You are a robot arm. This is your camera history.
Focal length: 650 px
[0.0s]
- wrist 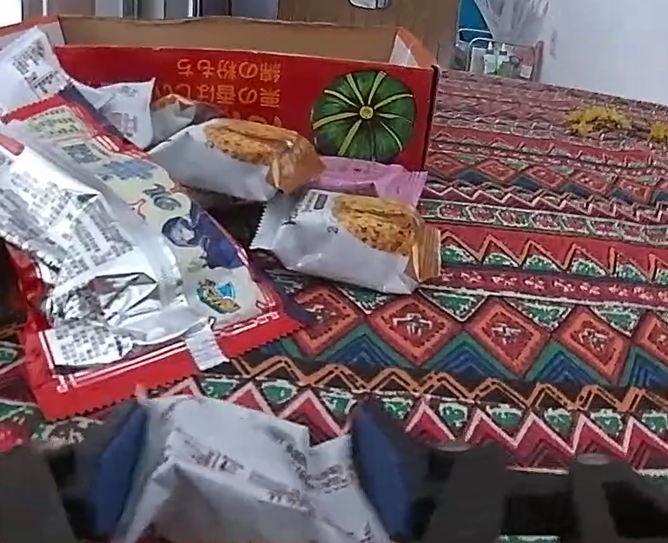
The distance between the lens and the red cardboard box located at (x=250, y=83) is 34.5 centimetres.
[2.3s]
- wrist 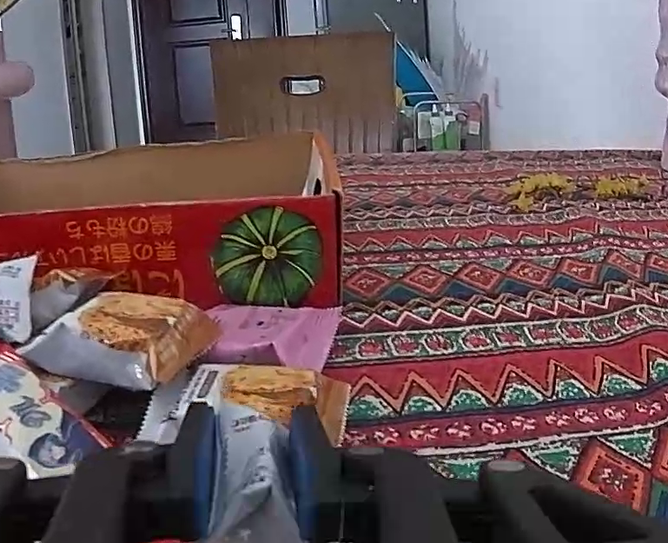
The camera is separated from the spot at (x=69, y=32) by 337.8 centimetres.
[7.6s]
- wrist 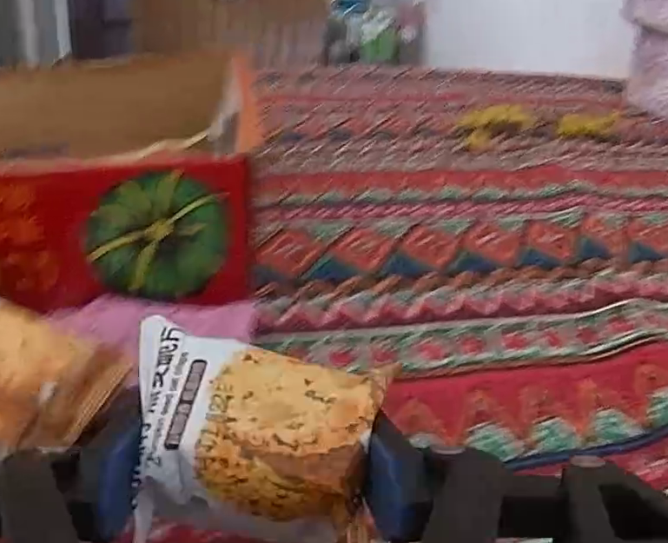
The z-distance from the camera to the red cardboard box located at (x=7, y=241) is 23.4 centimetres.
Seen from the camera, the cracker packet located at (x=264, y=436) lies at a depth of 11.7 centimetres.
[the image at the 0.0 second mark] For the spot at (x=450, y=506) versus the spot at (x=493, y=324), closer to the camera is the spot at (x=450, y=506).
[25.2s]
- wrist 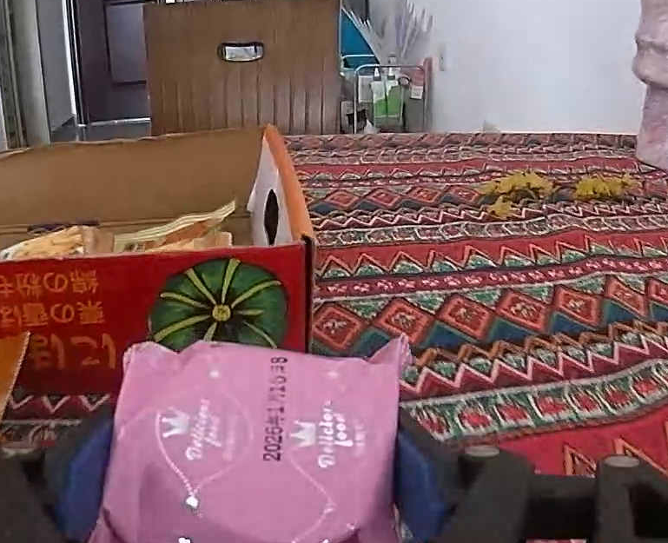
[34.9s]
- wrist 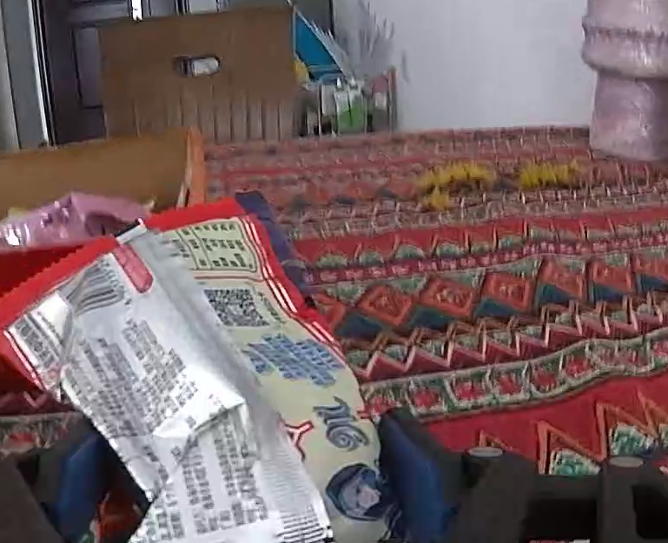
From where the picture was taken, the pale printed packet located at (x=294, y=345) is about 14.2 centimetres away.
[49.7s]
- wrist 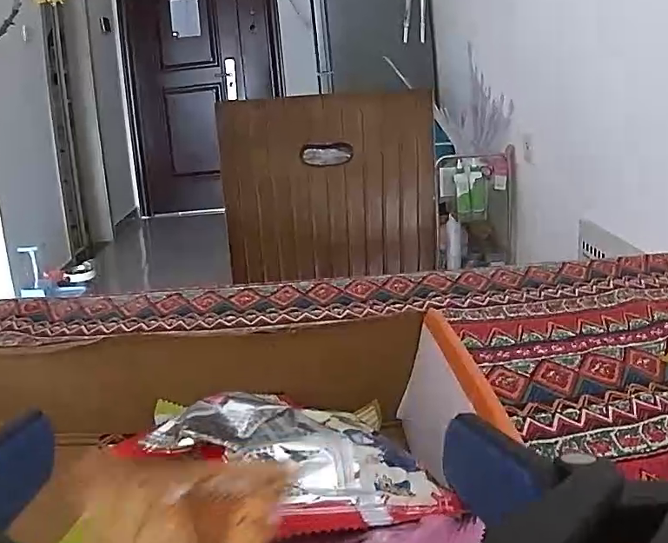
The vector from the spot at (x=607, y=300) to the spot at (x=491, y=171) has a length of 155.9 centimetres.
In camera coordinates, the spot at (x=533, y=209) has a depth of 181.9 centimetres.
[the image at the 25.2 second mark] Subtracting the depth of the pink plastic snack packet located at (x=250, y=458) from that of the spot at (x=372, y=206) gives 40.0 centimetres.
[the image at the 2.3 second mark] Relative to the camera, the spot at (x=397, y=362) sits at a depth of 30.4 centimetres.
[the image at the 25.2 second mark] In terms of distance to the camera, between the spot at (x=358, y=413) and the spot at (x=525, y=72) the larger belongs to the spot at (x=525, y=72).
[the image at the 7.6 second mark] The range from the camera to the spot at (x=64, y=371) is 16.9 centimetres.
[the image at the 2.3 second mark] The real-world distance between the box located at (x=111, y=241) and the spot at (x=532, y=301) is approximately 23.7 centimetres.
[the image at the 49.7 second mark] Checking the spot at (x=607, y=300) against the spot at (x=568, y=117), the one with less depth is the spot at (x=607, y=300).
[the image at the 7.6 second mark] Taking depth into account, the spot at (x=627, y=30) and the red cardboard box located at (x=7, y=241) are 98.0 centimetres apart.
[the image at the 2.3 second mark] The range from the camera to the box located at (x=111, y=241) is 32.4 centimetres.
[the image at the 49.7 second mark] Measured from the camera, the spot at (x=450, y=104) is 272.6 centimetres away.
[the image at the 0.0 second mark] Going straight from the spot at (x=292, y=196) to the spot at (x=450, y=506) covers 19.5 centimetres.
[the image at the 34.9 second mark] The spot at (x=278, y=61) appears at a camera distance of 120.5 centimetres.
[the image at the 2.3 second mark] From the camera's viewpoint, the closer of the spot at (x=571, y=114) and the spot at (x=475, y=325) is the spot at (x=475, y=325).
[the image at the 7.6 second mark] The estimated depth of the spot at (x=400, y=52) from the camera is 208.8 centimetres.
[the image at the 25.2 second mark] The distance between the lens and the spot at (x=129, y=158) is 44.5 centimetres.
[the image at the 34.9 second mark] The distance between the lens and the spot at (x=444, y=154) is 64.9 centimetres.
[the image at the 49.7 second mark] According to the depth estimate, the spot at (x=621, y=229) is 129.1 centimetres from the camera.
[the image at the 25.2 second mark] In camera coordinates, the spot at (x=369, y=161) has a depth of 64.5 centimetres.
